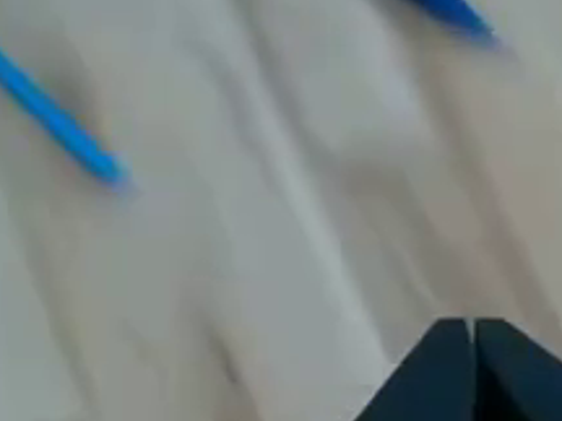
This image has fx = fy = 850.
**Report the depth value at the spot at [474, 48]. (in centimeters) Number only.**
27.9

**Depth reading at the spot at [394, 253] (centimeters)? Number only.**
26.7

**If I'm looking through this camera, how far away is the spot at [61, 206] (centimeters)? Number only.**
29.2

**What depth would a depth sensor at the camera report for the spot at [53, 180] (centimeters)? Number only.**
29.5

**I want to know how far the spot at [253, 48] is from the camera. (in centimeters) Number only.**
29.4

**Compute the depth of the spot at [290, 45] in camera coordinates. (in centimeters) Number only.**
29.1

**Determine whether the spot at [131, 209] is positioned at a distance of less than 50 cm from the camera.**
yes

